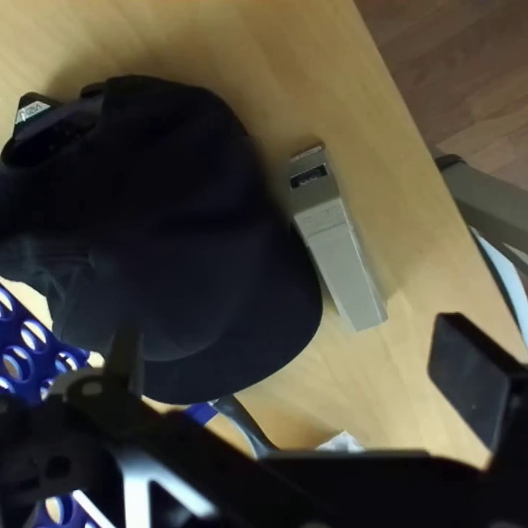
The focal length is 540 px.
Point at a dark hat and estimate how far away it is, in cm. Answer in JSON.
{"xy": [156, 227], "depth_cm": 28.5}
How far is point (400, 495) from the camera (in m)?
0.09
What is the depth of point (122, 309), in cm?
29.9
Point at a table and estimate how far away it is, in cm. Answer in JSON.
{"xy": [243, 45], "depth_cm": 34.5}
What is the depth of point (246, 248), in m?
0.32
